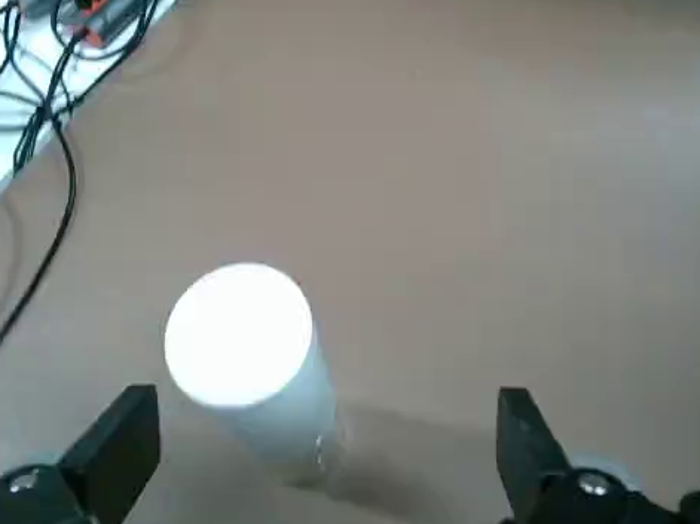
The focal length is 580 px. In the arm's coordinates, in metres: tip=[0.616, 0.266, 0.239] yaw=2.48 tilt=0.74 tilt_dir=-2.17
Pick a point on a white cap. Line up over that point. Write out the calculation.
White cap: at (238, 334)
Spot straight below the gripper: (377, 516)
Error right in the image: about -0.046 m
Error up in the image: about 0.043 m
Image right, in the arm's axes = (cos(yaw), sin(yaw)) = (cos(2.48), sin(2.48)) = (-0.789, 0.614)
Image up, in the arm's axes = (-sin(yaw), cos(yaw)) = (-0.614, -0.789)
Move = error right * image right + error up * image up = -0.046 * (-0.789, 0.614) + 0.043 * (-0.614, -0.789) = (0.010, -0.062) m
Goal = tip + move = (0.616, 0.266) + (0.010, -0.062) = (0.626, 0.204) m
Length of the move = sqrt(0.010^2 + (-0.062)^2) = 0.063 m
Lined up already (within 0.02 m)? 0.063 >= 0.02, so no
